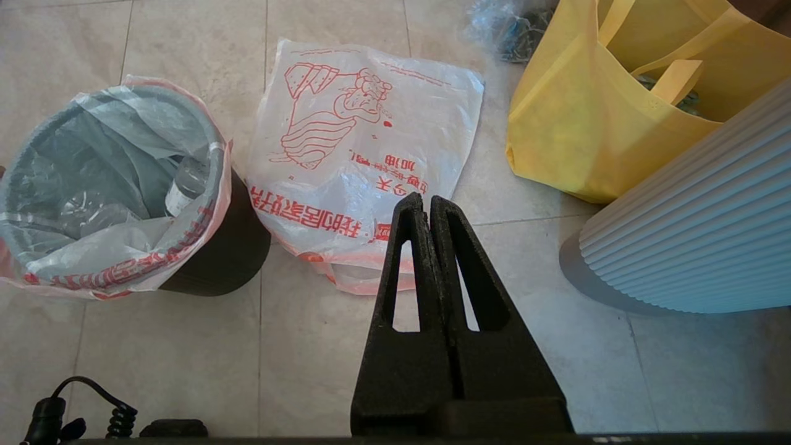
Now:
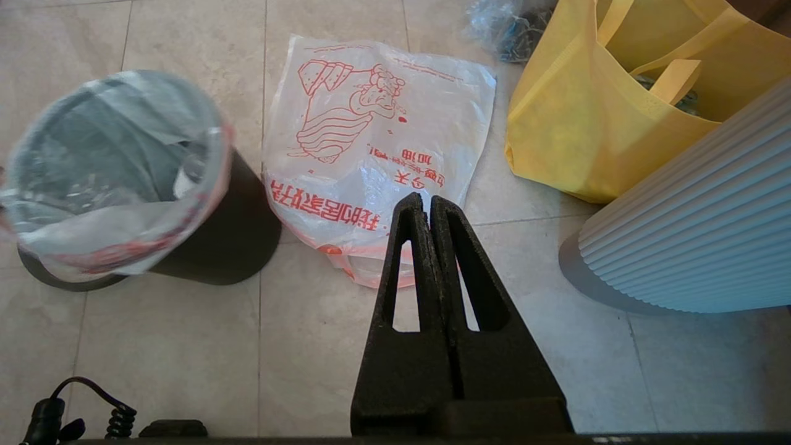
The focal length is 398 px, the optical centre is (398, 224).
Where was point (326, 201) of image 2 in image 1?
[306, 208]
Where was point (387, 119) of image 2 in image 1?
[371, 124]
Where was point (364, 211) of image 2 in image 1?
[346, 218]
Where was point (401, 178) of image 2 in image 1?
[383, 185]
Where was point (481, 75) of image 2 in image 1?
[469, 80]
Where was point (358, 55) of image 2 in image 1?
[344, 59]
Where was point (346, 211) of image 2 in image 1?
[327, 217]
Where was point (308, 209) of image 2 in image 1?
[288, 216]
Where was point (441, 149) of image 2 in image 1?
[425, 155]
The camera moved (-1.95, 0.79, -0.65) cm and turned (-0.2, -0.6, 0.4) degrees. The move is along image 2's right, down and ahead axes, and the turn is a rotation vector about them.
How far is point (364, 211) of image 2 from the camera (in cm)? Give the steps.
In image 1: (346, 218)
Lens distortion: small
Corrected for the turn = (346, 218) rotated by (0.2, 0.6, -0.4) degrees = (350, 217)
Disparity in x = 350 - 364 = -14 px
Pixels from centre = 350 - 398 = -48 px
Depth = (focal length * move right - pixels from centre * move ahead) / disparity = (398 * (-1.95) - (-48) * (-0.65)) / (-14) = (-776.1 - 31.2) / (-14) = -807.3 / (-14) = 57.7 cm
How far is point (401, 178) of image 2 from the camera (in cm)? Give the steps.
In image 1: (383, 185)
Lens distortion: small
Corrected for the turn = (383, 185) rotated by (0.2, 0.6, -0.4) degrees = (387, 184)
Disparity in x = 387 - 401 = -14 px
Pixels from centre = 387 - 398 = -11 px
Depth = (focal length * move right - pixels from centre * move ahead) / disparity = (398 * (-1.95) - (-11) * (-0.65)) / (-14) = (-776.1 - 7.15) / (-14) = -783.25 / (-14) = 55.9 cm
